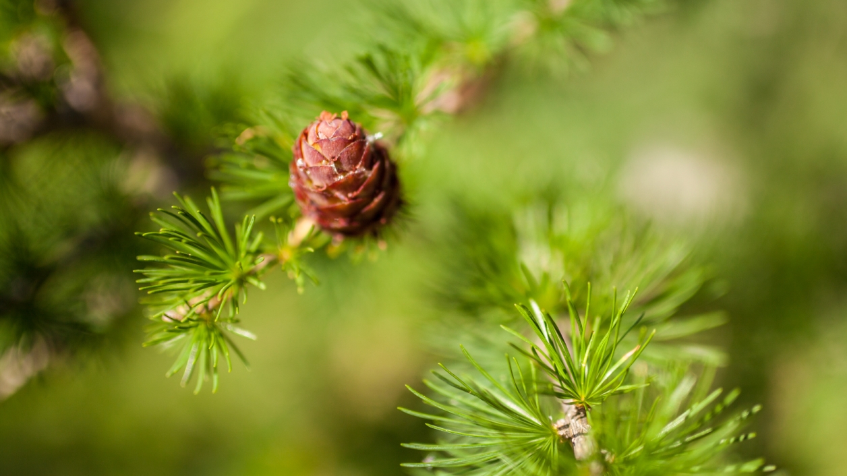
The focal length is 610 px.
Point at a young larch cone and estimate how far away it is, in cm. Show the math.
Position in the image: (343, 177)
Edges: (311, 123), (376, 230)
Span in pixels = sqrt((376 - 311)^2 + (230 - 123)^2) = 125 px
True span: about 2.5 cm
Depth = focal length * true span / span in pixels = 610 * 2.5 / 125 = 12.2 cm
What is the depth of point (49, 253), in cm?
17.1
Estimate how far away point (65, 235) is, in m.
0.172
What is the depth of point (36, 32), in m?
0.166
